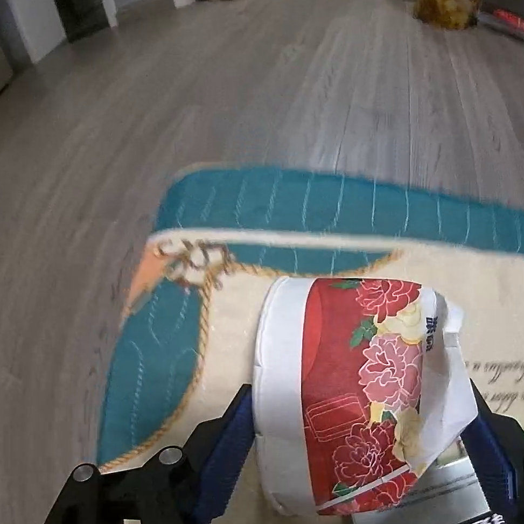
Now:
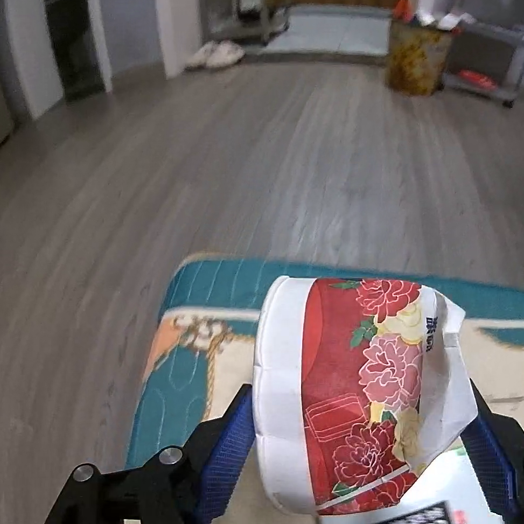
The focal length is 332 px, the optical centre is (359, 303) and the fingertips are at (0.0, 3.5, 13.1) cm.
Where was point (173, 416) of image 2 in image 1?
[153, 378]
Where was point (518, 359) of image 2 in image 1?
out of view
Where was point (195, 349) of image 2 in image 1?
[185, 284]
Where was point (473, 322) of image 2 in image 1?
out of view
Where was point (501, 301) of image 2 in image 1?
out of view
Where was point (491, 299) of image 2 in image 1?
out of view
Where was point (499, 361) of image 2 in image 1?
out of view
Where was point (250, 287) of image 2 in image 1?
[261, 201]
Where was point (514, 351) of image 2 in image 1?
out of view
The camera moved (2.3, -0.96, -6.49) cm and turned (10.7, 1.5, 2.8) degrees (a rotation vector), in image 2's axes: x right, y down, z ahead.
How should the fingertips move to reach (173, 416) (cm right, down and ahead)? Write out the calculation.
In image 1: (153, 378)
Lens distortion: too large to triangulate
Estimated depth: about 19.6 cm
Right of the camera: about -13.0 cm
Down from the camera: about 7.8 cm
Offset = (right, down, depth) - fingertips = (-13.0, 7.8, 19.6) - (0.0, 3.5, 13.1) = (-13.0, 4.3, 6.5) cm
Would closing now pinch that exact spot? no
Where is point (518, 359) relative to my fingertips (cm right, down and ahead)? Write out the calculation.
In image 1: out of view, so can't triangulate
Estimated depth: about 24.7 cm
Right of the camera: about 13.0 cm
Down from the camera: about 4.5 cm
Offset = (right, down, depth) - fingertips = (13.0, 4.5, 24.7) - (0.0, 3.5, 13.1) = (13.0, 1.0, 11.6) cm
Would closing now pinch that exact spot? no
